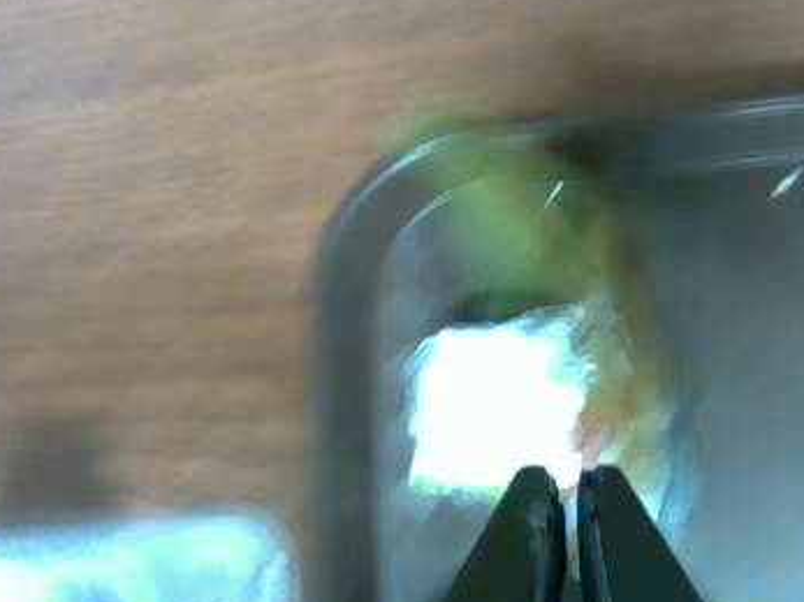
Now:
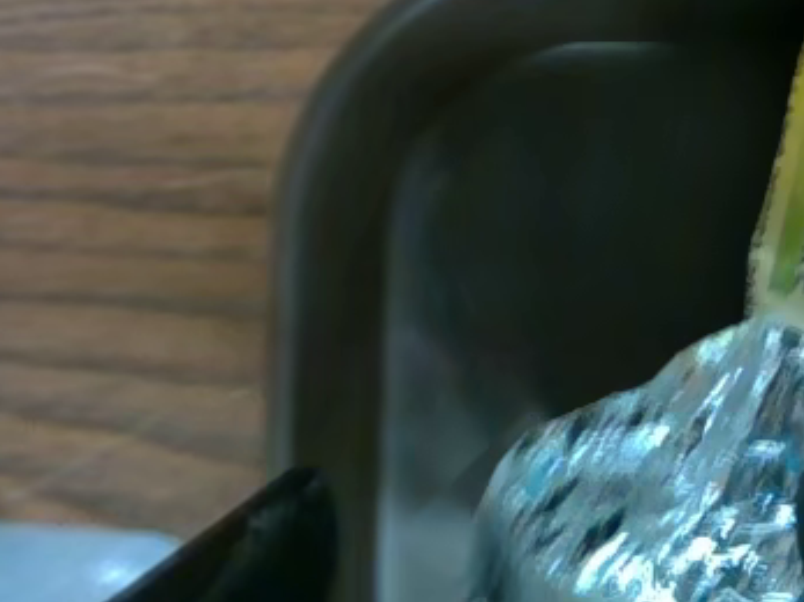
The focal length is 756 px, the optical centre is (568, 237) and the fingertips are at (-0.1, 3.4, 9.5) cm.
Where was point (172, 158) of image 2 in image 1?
[237, 281]
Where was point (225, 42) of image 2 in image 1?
[268, 206]
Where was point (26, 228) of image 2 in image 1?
[146, 332]
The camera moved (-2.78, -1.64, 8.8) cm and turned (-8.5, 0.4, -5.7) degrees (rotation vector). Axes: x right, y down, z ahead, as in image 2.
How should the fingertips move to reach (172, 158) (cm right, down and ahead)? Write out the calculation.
Match in image 1: (237, 281)
Lens distortion: small
Without the rotation = (237, 281) rotated by (8.5, -0.4, 5.7) degrees = (232, 135)
Disparity in x = 232 - 172 = 60 px
Pixels from centre = 232 - 568 = -336 px
Depth = (focal length · move right - pixels from centre · move ahead) / disparity = (756 · (-2.78) - (-336) · 8.8) / 60 = (-2101.68 - (-2956.8)) / 60 = 855.12 / 60 = 14.3 cm
Right of the camera = (x - centre x) · depth / focal length = (172 - 568) · 14.3 / 756 = -7.5 cm
Down from the camera = (y - centre y) · depth / focal length = (158 - 237) · 14.3 / 756 = -1.5 cm
Offset = (right, down, depth) - fingertips = (-7.5, -1.5, 14.3) - (-0.1, 3.4, 9.5) = (-7.4, -4.9, 4.8) cm
Between the fingers? no
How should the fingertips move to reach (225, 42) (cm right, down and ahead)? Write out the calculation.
Match in image 1: (268, 206)
Lens distortion: small
Without the rotation = (268, 206) rotated by (8.5, -0.4, 5.7) degrees = (266, 61)
Disparity in x = 266 - 225 = 41 px
Pixels from centre = 266 - 568 = -302 px
Depth = (focal length · move right - pixels from centre · move ahead) / disparity = (756 · (-2.78) - (-302) · 8.8) / 41 = (-2101.68 - (-2657.6)) / 41 = 555.92 / 41 = 13.6 cm
Right of the camera = (x - centre x) · depth / focal length = (225 - 568) · 13.6 / 756 = -6.2 cm
Down from the camera = (y - centre y) · depth / focal length = (42 - 237) · 13.6 / 756 = -3.5 cm
Offset = (right, down, depth) - fingertips = (-6.2, -3.5, 13.6) - (-0.1, 3.4, 9.5) = (-6.1, -6.9, 4.1) cm
Between the fingers? no
